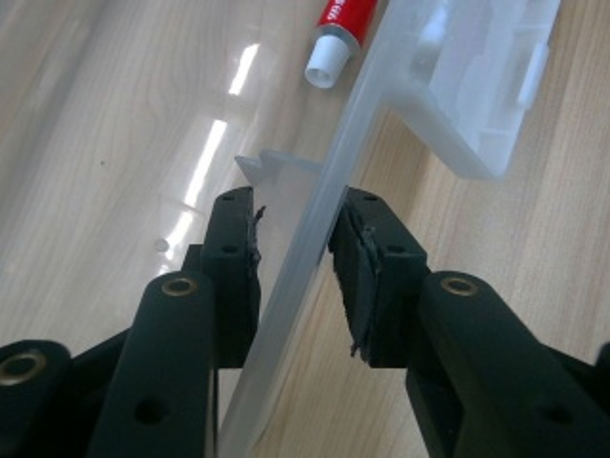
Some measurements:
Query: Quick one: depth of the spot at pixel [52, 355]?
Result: roughly 2.2 in
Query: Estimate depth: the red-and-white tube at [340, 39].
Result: roughly 6.7 in
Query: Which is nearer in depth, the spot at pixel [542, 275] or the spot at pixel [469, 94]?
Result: the spot at pixel [469, 94]
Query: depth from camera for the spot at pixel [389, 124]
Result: roughly 7.1 in
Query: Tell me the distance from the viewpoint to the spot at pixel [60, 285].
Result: roughly 6.9 in
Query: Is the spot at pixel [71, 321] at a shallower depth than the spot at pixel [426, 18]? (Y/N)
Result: N
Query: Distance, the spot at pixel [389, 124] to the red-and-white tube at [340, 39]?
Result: roughly 1.6 in
